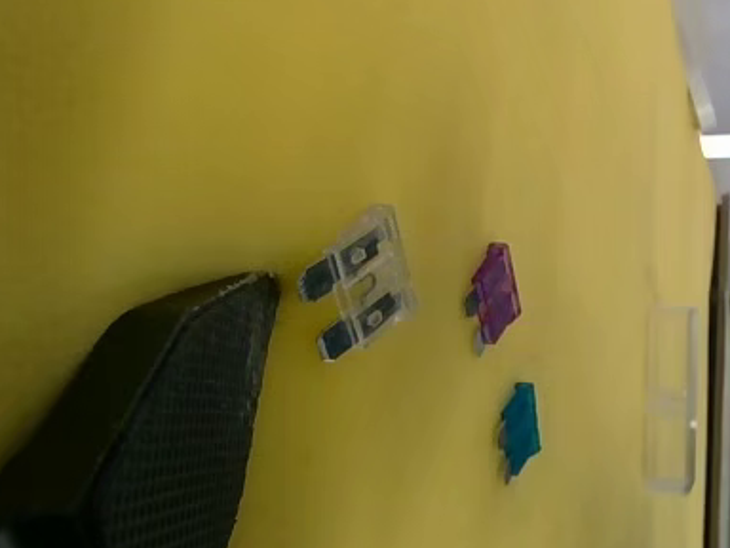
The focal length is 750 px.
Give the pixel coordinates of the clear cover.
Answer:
(670,396)

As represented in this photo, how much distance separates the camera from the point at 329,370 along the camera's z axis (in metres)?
0.11

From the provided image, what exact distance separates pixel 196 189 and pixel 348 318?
3.2 centimetres

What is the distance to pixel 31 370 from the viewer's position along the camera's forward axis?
0.223 feet

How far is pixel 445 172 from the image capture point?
14.7 centimetres

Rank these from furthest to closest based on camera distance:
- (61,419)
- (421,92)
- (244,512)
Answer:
(421,92)
(244,512)
(61,419)

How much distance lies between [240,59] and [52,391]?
0.04m

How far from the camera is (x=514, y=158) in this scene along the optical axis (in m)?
0.18

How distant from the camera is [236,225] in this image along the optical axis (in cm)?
9.3

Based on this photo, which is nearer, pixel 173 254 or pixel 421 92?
pixel 173 254

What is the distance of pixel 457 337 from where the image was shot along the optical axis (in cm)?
14.9

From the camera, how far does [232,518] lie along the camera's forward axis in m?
0.08

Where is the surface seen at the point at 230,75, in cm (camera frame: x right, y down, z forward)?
(-1.6, -2.4, 9.1)

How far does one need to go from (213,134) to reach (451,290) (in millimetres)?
72

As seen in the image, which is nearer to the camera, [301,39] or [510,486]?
[301,39]

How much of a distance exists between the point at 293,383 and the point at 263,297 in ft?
0.05

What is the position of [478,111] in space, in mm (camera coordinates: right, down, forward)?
(25, -35, 160)

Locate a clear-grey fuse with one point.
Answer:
(356, 307)

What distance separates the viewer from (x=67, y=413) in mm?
66
